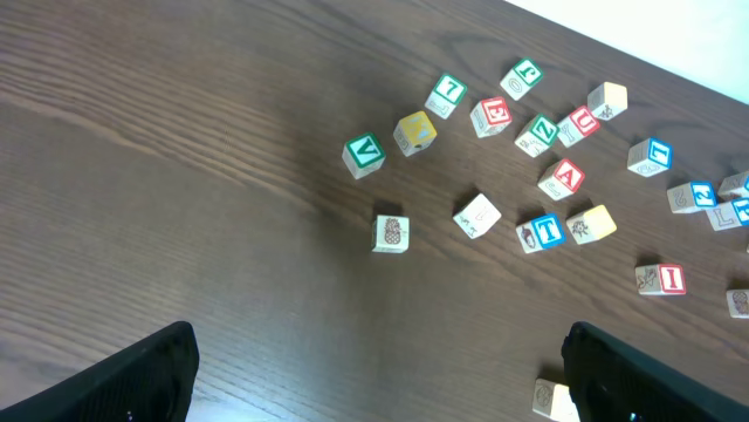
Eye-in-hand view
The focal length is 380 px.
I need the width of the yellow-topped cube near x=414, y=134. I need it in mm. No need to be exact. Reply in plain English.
It's about 39 millimetres across.
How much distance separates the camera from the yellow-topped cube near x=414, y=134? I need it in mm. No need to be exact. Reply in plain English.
Close to 382 millimetres.
